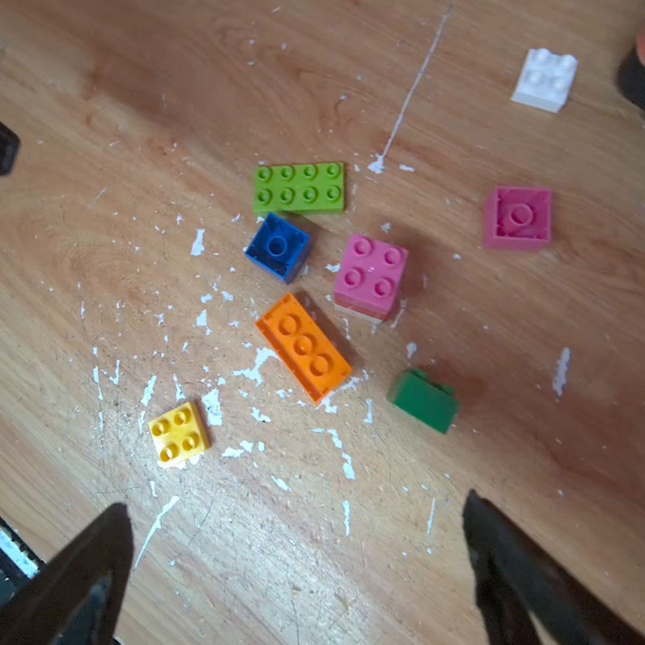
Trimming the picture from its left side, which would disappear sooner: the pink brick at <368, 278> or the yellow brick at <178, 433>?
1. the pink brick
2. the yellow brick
2

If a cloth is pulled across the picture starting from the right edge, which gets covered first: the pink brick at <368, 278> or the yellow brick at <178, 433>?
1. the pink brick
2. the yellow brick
1

